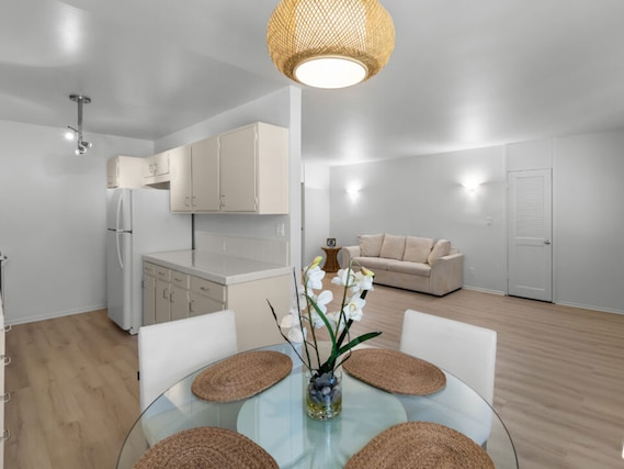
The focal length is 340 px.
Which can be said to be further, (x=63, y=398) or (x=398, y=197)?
(x=398, y=197)

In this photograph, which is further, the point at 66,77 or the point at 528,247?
the point at 528,247

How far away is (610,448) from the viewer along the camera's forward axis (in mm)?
1882

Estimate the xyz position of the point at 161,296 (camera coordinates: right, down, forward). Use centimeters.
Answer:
(-152, 62, 348)

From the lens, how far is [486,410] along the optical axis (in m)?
1.17

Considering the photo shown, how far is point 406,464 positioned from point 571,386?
2.61 meters

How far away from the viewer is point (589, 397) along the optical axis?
2.43 m

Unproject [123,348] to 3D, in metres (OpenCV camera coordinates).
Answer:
(-1.86, 1.13, 3.42)

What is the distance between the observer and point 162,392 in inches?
54.2

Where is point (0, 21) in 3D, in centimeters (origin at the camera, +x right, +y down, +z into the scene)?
(-180, -123, 203)

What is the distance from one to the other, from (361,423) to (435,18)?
208 centimetres

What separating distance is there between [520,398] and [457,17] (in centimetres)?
261

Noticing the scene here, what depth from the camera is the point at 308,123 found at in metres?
4.26

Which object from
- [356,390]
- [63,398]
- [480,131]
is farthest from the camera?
[480,131]

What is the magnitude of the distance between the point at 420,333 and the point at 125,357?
2.81 meters

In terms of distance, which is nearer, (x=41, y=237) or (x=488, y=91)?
(x=488, y=91)

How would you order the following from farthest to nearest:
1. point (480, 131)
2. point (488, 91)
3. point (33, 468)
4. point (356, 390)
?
point (480, 131) → point (488, 91) → point (33, 468) → point (356, 390)

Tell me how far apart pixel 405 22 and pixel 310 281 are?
1.73 m

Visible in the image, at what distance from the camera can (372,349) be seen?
1553 millimetres

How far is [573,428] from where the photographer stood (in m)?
2.07

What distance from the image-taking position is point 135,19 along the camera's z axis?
6.34 feet

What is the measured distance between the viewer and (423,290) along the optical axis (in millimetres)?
5580

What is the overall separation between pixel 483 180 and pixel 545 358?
3.37 metres
